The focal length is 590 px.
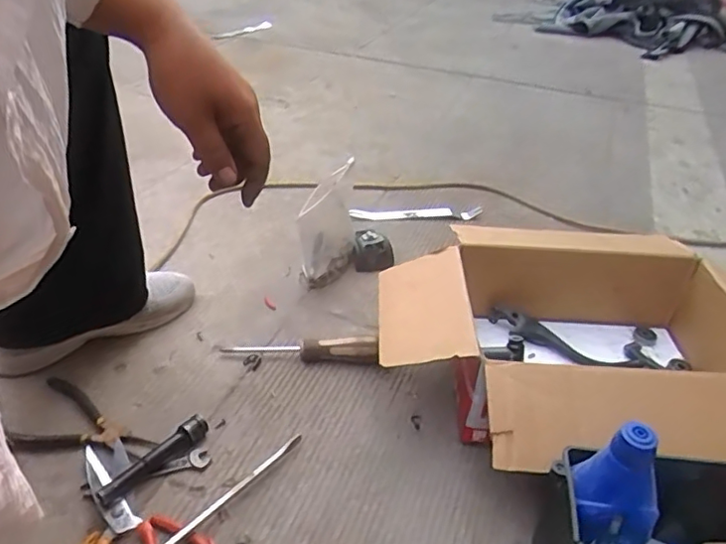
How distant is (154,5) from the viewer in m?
0.429

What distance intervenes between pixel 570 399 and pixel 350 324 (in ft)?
1.126

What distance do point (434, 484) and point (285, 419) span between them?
0.607 ft

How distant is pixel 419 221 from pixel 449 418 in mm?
494

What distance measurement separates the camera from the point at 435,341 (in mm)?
632

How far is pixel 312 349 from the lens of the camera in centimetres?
78.9

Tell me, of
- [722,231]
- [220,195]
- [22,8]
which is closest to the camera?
[22,8]

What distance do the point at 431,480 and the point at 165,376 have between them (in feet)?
1.130

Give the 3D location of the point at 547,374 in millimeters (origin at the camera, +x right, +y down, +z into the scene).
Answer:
(189, 105, 601)

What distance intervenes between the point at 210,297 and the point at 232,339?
0.346 ft

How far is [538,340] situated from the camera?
83.5 centimetres

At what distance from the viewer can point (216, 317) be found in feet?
2.713

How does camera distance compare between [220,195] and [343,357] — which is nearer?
[343,357]

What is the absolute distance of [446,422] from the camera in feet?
2.314

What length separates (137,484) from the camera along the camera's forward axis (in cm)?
59.2

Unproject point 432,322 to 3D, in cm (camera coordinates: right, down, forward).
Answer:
(7.9, 5.7, 66.3)

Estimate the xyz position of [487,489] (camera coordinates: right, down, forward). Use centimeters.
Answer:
(13.4, 23.6, 63.5)

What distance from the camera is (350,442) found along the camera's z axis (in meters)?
0.668

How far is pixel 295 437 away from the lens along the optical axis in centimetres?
65.7

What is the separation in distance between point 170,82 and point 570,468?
0.449 metres

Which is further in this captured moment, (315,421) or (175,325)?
(175,325)

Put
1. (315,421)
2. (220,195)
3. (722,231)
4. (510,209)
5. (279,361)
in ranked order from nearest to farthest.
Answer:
(315,421) < (279,361) < (220,195) < (510,209) < (722,231)

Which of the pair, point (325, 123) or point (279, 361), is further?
point (325, 123)
